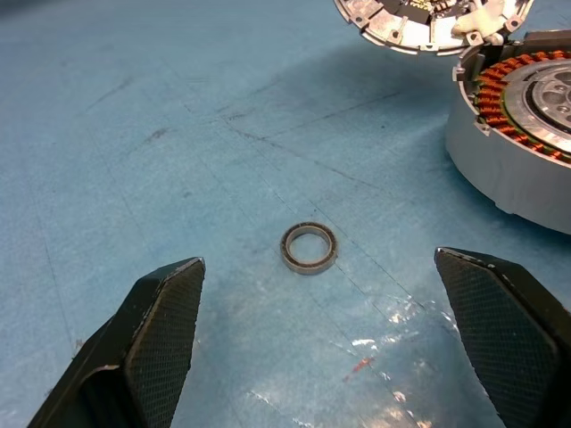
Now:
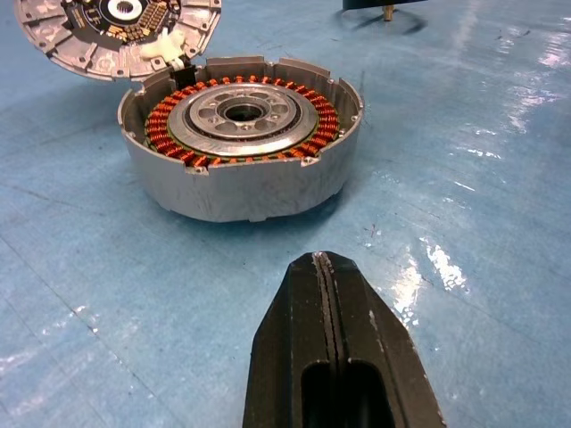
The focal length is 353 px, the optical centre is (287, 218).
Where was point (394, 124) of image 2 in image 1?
out of view
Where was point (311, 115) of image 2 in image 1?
out of view
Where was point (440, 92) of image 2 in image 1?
out of view
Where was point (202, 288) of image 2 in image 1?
hidden
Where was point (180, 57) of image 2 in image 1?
[499, 31]
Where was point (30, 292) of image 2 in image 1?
[372, 277]
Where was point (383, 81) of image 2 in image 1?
out of view
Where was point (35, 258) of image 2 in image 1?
[363, 241]
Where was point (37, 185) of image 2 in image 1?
[337, 163]
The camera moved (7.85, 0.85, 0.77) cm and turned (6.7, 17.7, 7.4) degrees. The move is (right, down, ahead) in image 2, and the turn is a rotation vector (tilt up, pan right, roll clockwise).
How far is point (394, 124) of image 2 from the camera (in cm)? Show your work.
Match in image 1: out of view, so can't triangulate
Depth ≈ 19.7 cm
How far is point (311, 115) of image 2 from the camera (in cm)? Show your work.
Match in image 1: out of view, so can't triangulate
Depth ≈ 14.5 cm
